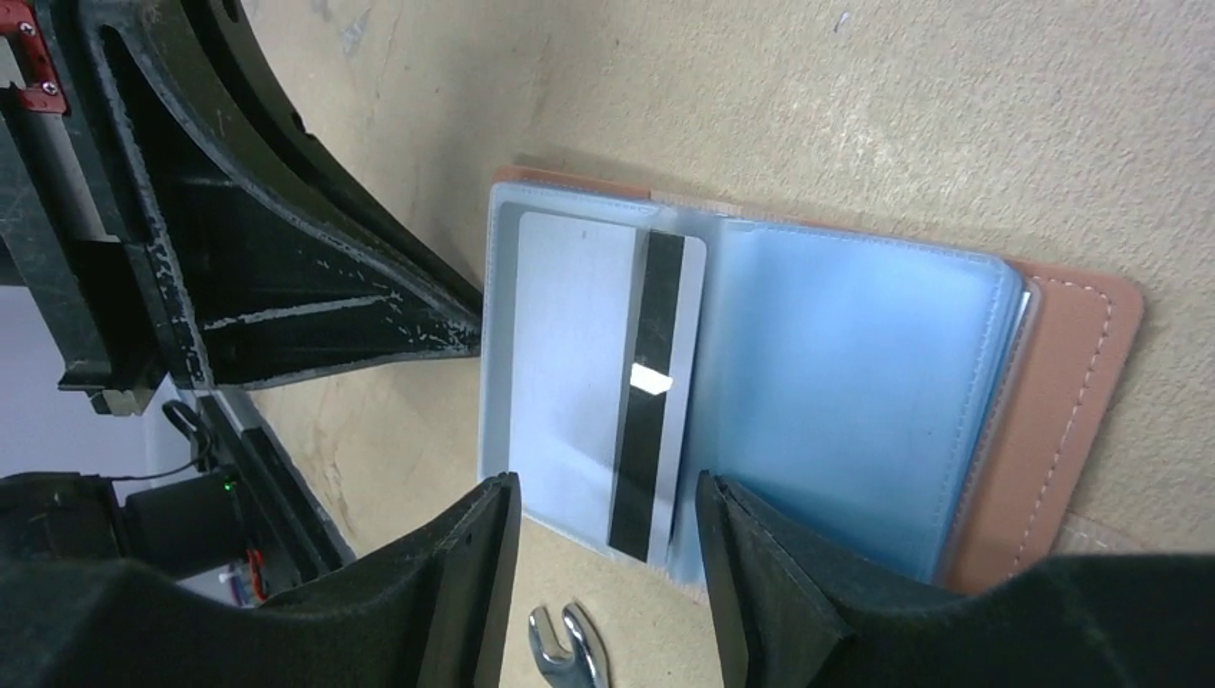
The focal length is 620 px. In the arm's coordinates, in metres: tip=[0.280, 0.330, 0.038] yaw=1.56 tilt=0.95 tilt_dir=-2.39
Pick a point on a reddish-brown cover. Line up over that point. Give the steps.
Reddish-brown cover: pixel (1053, 402)
Going straight down, the gripper lands at: (649, 489)
Error right in the picture ≈ 0.082 m
Error up in the picture ≈ 0.031 m
Picture right, in the arm's axes = (cos(yaw), sin(yaw)) = (cos(1.56), sin(1.56)) = (0.011, 1.000)
Picture up, in the arm's axes = (-sin(yaw), cos(yaw)) = (-1.000, 0.011)
Move = error right × picture right + error up × picture up = 0.082 × (0.011, 1.000) + 0.031 × (-1.000, 0.011) = (-0.030, 0.082) m
Target = tip + move = (0.280, 0.330) + (-0.030, 0.082) = (0.250, 0.412) m
Length of the move = √((-0.030)² + 0.082²) = 0.087 m
Already lined up (within 0.02 m)? 0.087 ≥ 0.02, so no
